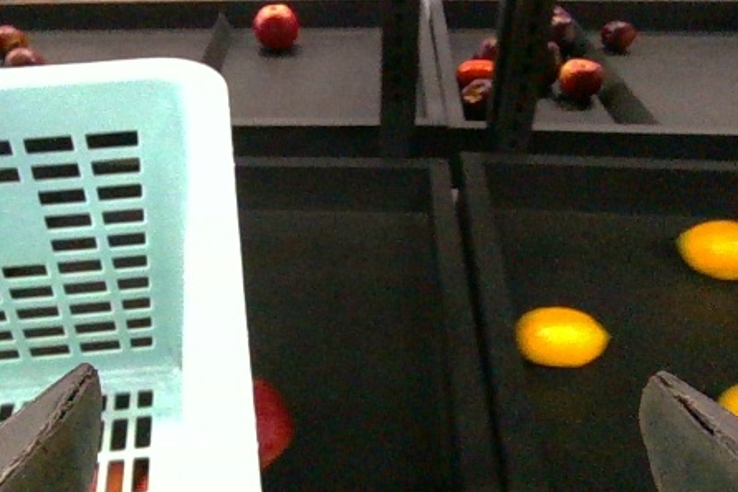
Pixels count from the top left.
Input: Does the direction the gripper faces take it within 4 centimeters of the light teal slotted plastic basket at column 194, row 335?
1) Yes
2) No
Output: 2
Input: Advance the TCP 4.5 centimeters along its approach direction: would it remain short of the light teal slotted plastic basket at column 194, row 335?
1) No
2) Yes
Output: 2
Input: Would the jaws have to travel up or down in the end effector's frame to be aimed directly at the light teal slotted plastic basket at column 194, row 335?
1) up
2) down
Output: 2
